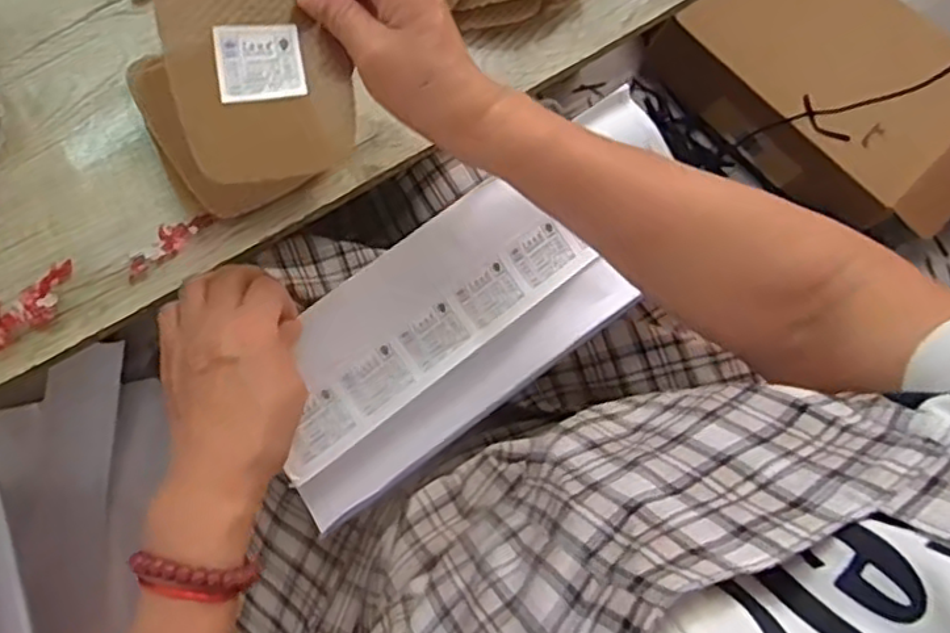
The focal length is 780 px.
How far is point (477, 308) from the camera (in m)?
0.495
